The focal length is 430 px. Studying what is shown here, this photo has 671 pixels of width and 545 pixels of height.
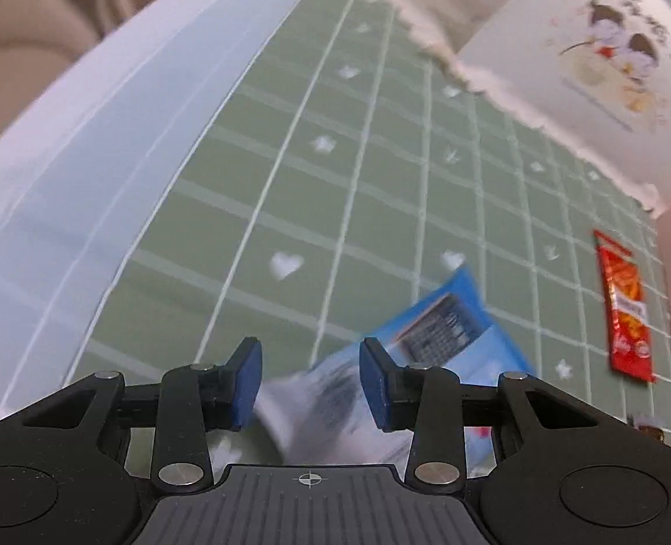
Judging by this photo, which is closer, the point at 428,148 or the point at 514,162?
the point at 428,148

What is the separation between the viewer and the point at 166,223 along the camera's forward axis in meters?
0.20

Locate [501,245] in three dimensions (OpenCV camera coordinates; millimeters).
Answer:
(115, -17, 286)

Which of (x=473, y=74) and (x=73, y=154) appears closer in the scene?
(x=73, y=154)

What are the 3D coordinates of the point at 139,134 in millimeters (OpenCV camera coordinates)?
(-112, -78, 221)

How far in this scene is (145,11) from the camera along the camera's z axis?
0.29 m

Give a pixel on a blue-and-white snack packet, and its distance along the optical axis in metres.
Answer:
(430, 348), 0.200 metres

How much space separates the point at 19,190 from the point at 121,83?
103 mm

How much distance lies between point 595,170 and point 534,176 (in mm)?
138

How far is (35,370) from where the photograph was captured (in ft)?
0.47

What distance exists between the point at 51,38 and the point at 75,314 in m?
0.81

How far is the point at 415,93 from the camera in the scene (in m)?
0.35

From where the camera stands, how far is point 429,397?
0.292ft

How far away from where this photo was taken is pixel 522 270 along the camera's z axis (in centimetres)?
28.2

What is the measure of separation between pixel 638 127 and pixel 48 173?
0.59 meters

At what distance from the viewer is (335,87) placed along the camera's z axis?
308mm

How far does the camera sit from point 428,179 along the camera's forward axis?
29.1 centimetres

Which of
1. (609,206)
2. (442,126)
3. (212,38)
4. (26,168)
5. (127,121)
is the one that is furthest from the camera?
(609,206)
